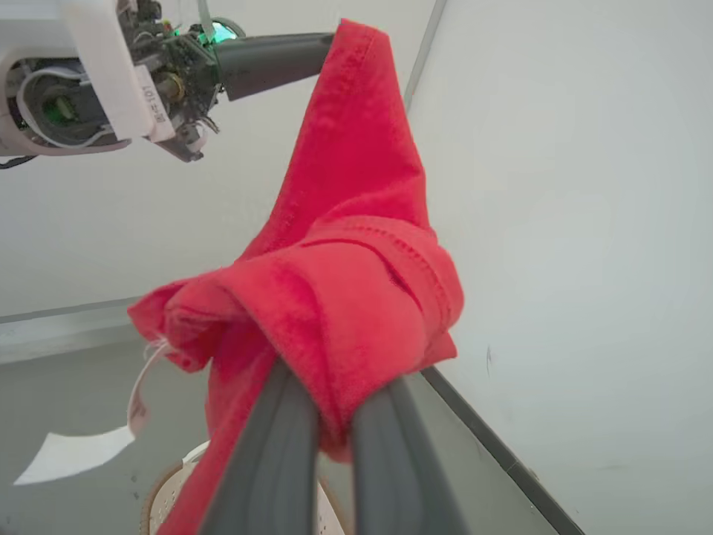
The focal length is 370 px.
Question: Where along the depth axis is the spot at pixel (235, 154), counting from the camera (millimeters)?
Answer: Approximately 727 mm.

Question: Estimate how far from the lens the spot at pixel (44, 258) is. Use millimeters.
Answer: Approximately 667 mm.

Question: What depth does the camera see the spot at pixel (535, 230) at (millimeters)?
Answer: Approximately 673 mm.

Question: What is the distance between the camera and the spot at pixel (692, 464) (millimeters)?
Answer: Approximately 499 mm.

Question: What's the depth of the spot at pixel (105, 339) in this frame (millimeters)?
Answer: Approximately 755 mm.

Question: Estimate depth: the spot at pixel (639, 227). Use millimeters.
Answer: Approximately 547 mm.

